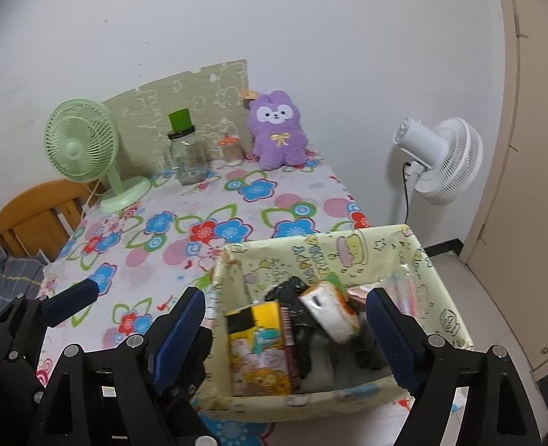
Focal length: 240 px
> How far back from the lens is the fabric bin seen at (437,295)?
16.0 centimeters
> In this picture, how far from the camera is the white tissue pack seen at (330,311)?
18.0 centimeters
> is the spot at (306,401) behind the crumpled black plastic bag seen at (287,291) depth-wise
No
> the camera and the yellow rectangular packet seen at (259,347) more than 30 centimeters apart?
No
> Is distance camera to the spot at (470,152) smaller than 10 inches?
No
